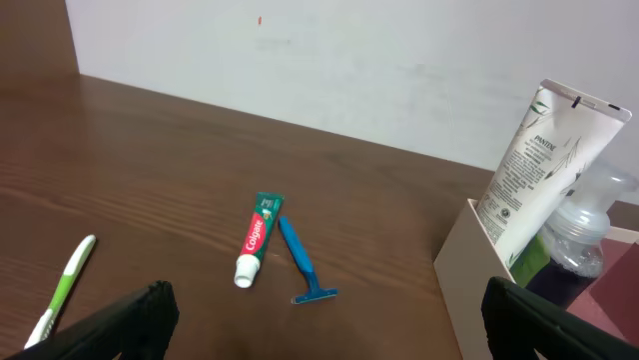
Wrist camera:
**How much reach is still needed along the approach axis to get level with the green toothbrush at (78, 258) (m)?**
Approximately 0.146 metres

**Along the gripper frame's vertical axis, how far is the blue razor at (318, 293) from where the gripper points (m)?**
0.148 metres down

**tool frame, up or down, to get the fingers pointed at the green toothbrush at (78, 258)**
Down

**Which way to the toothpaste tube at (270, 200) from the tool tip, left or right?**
Left

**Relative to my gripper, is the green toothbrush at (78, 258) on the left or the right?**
Left

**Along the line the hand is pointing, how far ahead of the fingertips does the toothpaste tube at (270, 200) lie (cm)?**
Approximately 26.8 centimetres

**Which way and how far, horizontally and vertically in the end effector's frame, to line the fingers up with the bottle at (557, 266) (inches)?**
7.4 inches to the right and 4.0 inches down

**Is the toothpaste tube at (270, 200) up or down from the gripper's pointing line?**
Down

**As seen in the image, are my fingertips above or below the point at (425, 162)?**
Below

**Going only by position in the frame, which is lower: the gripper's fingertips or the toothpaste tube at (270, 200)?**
The gripper's fingertips

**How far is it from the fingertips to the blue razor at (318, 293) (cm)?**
Approximately 20.9 centimetres

